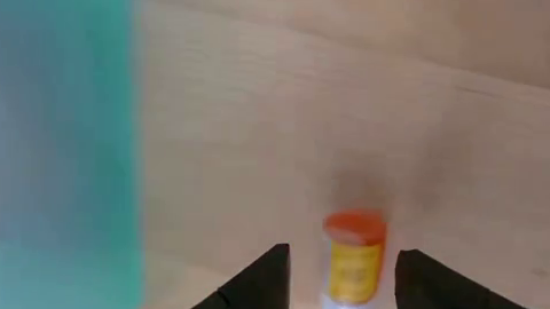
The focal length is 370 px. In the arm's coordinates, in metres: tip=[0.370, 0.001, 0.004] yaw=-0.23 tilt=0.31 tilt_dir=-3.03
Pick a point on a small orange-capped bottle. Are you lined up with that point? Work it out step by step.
Small orange-capped bottle: at (350, 271)
Where the gripper would land: (346, 259)
Error right in the picture ≈ 0.001 m
Error up in the picture ≈ -0.004 m
Picture right, in the arm's axes = (cos(yaw), sin(yaw)) = (cos(-0.23), sin(-0.23)) = (0.974, -0.228)
Picture up, in the arm's axes = (-sin(yaw), cos(yaw)) = (0.228, 0.974)
Move = error right × picture right + error up × picture up = 0.001 × (0.974, -0.228) + (-0.004) × (0.228, 0.974) = (0.000, -0.004) m
Target = tip + move = (0.370, 0.001) + (0.000, -0.004) = (0.370, -0.003) m
Length of the move = √(0.000² + (-0.004)²) = 0.004 m
Lined up (within 0.02 m)? 0.004 < 0.02, so yes
